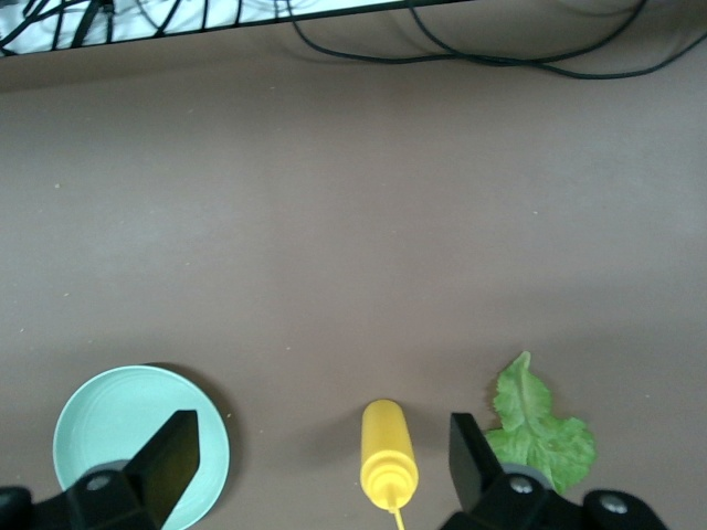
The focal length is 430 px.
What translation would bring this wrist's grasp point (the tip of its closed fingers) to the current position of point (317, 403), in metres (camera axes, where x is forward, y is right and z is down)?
(0.328, -0.034, 0.098)

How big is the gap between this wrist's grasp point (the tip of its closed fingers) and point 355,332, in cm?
32.4

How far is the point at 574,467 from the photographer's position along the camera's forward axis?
0.474m

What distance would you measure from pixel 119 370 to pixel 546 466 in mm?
487

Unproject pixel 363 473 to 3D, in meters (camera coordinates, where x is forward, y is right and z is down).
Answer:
(0.356, 0.006, 0.172)

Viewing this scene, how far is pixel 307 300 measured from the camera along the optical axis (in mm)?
487

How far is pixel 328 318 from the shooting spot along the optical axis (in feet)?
1.599

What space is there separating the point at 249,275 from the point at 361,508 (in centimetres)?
30.2

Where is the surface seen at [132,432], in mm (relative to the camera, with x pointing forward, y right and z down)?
(494, -262, 193)

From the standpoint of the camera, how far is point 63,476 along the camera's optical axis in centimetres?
48.1

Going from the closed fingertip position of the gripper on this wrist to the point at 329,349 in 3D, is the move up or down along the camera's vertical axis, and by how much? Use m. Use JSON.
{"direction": "down", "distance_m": 0.034}

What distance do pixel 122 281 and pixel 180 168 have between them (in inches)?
5.80

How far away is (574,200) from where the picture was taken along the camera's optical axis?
474 mm

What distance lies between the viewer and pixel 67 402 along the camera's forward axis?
0.472 metres

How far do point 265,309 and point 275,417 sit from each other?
12.7 centimetres

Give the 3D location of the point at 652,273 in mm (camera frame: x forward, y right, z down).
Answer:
(475, 332, 7)

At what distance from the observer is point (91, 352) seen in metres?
0.497

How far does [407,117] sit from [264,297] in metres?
0.258

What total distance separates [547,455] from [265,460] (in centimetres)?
32.0

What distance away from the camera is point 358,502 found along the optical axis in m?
0.496

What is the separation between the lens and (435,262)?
18.95 inches

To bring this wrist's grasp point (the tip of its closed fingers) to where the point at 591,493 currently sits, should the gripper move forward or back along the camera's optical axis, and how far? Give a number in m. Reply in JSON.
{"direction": "back", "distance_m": 0.063}
